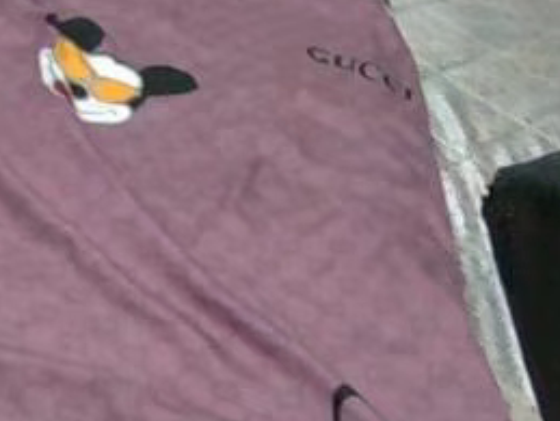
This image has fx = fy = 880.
Question: From this vantage point, how far off is point x=236, y=322? I need it in cm.
Answer: Approx. 53.5 centimeters.

Question: What's the depth of point x=405, y=126 in this frame? I need it in cm.
Answer: Approx. 75.6 centimeters.

Question: From where this photo was taken, how far away is point x=236, y=370? I need it in cm.
Answer: Approx. 51.3 centimeters.

Question: What's the camera-distance offset of point x=517, y=126 beyond point x=57, y=48? I need it in cm.
Answer: Approx. 13.9 centimeters.

Question: Which sits in front relative to the camera, point x=35, y=365 or point x=228, y=225?
Answer: Point x=35, y=365.

